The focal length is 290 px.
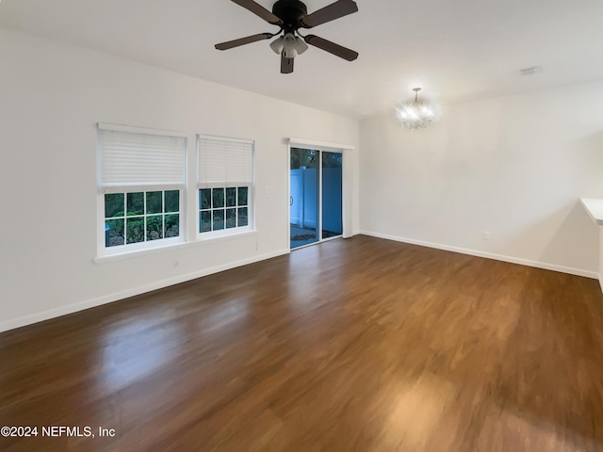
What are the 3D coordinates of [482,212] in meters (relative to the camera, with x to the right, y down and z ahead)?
(3.20, -0.24, 5.09)

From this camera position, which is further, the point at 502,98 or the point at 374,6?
the point at 502,98

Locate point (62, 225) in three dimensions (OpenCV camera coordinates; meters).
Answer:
(-2.45, 0.00, 2.96)

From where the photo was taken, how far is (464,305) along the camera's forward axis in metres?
3.23

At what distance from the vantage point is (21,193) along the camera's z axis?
2.71m

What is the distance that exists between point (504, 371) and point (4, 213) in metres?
4.42

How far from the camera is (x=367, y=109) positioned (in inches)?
224

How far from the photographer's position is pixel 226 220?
14.9 ft

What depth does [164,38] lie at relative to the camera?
9.19 ft

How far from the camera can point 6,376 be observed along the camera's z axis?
209 centimetres

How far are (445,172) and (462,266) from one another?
73.7 inches

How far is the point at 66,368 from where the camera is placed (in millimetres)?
2174

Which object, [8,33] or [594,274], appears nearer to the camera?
[8,33]

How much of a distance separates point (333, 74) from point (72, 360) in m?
4.03

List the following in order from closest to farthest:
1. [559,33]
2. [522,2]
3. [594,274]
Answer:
1. [522,2]
2. [559,33]
3. [594,274]

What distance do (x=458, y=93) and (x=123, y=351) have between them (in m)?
5.51

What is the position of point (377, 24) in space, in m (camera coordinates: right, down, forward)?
(0.66, -1.77, 2.53)

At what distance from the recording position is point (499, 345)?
2.49 meters

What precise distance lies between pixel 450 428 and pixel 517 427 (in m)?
0.39

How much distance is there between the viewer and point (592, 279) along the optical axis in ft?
13.4

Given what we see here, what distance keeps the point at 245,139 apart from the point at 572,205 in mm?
4945

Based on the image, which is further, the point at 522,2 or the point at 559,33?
the point at 559,33

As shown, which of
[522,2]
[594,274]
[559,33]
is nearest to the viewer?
[522,2]
